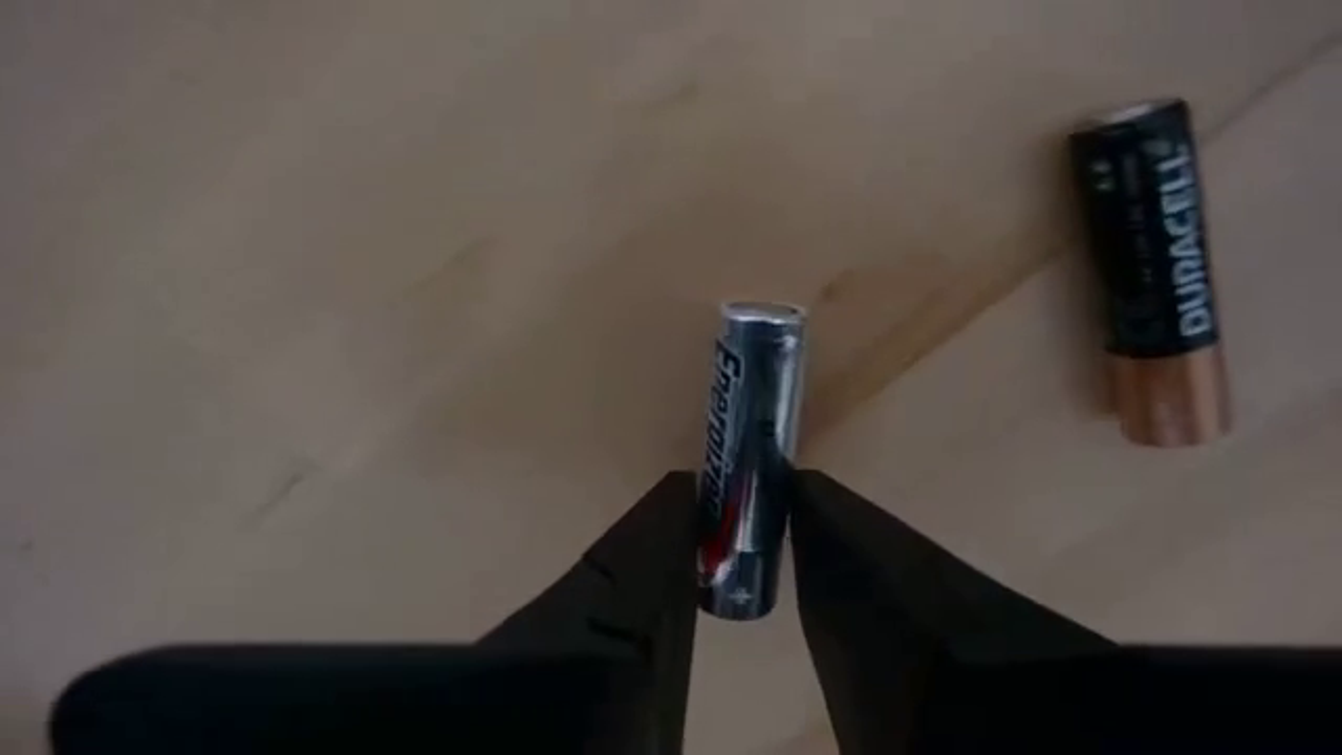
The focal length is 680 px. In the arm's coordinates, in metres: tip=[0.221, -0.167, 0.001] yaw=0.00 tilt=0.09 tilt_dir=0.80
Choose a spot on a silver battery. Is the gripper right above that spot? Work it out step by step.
Silver battery: pixel (747, 487)
Where the gripper would land: (738, 501)
Error right in the image ≈ -0.001 m
Error up in the image ≈ 0.008 m
Image right, in the arm's axes = (cos(yaw), sin(yaw)) = (cos(0.00), sin(0.00)) = (1.000, 0.000)
Image up, in the arm's axes = (-sin(yaw), cos(yaw)) = (0.000, 1.000)
Move = error right × image right + error up × image up = -0.001 × (1.000, 0.000) + 0.008 × (0.000, 1.000) = (-0.001, 0.008) m
Target = tip + move = (0.221, -0.167) + (-0.001, 0.008) = (0.220, -0.159) m
Length of the move = √((-0.001)² + 0.008²) = 0.008 m
Lined up (within 0.02 m)? 0.008 < 0.02, so yes
